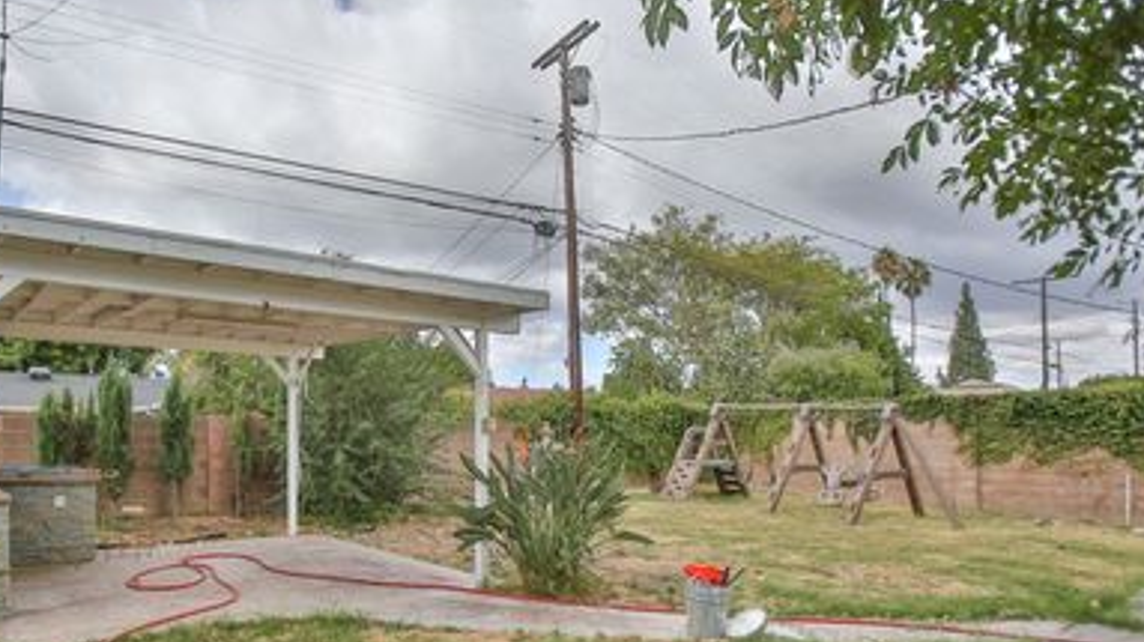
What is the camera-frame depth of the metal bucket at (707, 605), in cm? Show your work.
Edges: (707, 582), (707, 638)
Actual span across the line of sight: about 32.0 cm
Span in the image = 638 - 582 = 56 px
Focal length: about 860 px
Depth = focal length * actual span / span in the image = 860 * 32.0 / 56 = 491.4 cm
